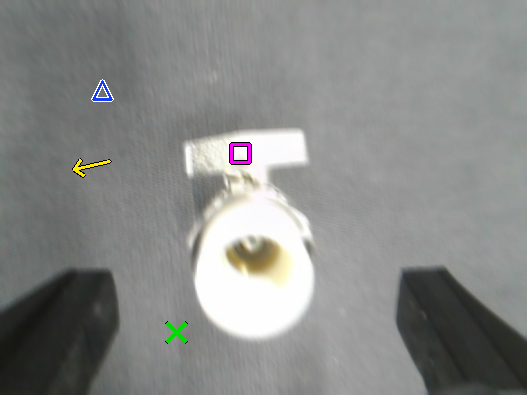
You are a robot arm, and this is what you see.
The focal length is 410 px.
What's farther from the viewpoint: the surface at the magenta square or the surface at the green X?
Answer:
I think the surface at the green X.
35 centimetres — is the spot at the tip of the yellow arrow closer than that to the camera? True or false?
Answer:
true
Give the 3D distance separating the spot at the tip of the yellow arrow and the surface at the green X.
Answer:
About 9.5 centimetres apart.
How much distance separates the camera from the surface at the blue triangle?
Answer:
Around 19.4 centimetres.
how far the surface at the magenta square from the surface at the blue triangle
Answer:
I'd say 7.5 centimetres.
